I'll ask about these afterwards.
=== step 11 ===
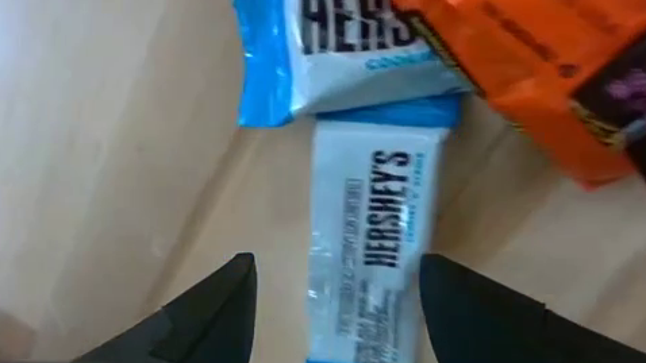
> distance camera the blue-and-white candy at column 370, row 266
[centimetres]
11.4 centimeters.
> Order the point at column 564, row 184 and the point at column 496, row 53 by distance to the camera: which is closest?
The point at column 496, row 53.
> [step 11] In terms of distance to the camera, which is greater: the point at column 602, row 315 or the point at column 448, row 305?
The point at column 602, row 315.
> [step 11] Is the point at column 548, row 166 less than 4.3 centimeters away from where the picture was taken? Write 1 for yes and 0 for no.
0
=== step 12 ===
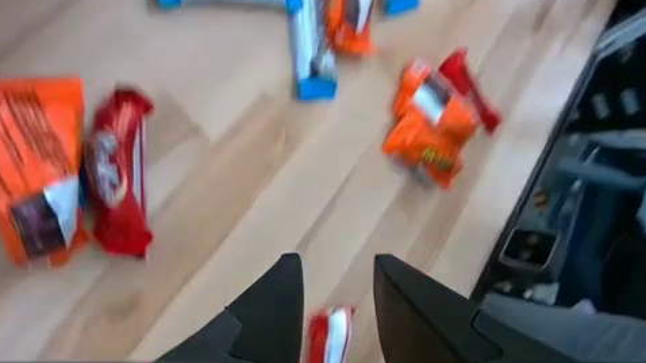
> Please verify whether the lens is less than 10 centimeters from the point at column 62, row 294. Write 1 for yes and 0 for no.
0
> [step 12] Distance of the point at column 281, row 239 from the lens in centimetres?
28.1 centimeters.
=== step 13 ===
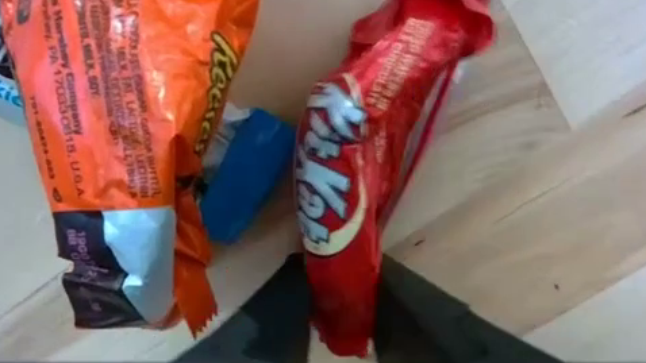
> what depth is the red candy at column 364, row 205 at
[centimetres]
7.9 centimeters.
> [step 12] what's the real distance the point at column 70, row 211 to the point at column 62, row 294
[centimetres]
5.8 centimeters.
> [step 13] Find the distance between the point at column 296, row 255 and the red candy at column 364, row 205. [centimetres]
3.1 centimeters.
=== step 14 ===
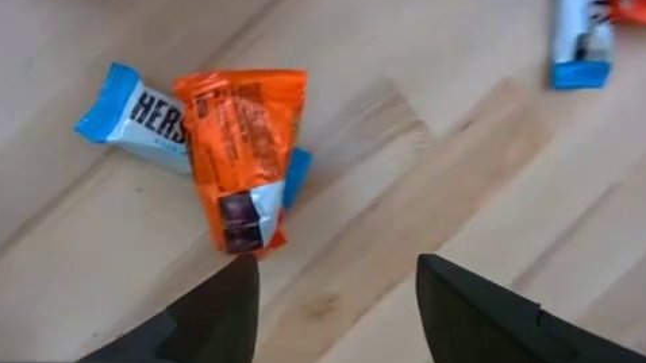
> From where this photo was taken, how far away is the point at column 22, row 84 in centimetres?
17.7 centimeters.
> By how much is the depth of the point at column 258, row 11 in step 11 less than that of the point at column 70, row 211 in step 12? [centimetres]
7.6 centimeters.
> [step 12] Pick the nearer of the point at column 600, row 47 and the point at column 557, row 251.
The point at column 557, row 251.
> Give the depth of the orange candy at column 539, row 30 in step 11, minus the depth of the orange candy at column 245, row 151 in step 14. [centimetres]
-9.5 centimeters.
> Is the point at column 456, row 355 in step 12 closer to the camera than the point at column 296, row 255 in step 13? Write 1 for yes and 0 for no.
1
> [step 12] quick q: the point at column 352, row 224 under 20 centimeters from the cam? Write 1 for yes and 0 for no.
0
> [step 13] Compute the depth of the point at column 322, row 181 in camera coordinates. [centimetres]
7.9 centimeters.
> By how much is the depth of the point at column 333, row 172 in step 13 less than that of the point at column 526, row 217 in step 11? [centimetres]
3.4 centimeters.
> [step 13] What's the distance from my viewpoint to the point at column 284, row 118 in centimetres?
10.1 centimeters.
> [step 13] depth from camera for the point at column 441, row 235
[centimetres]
11.1 centimeters.
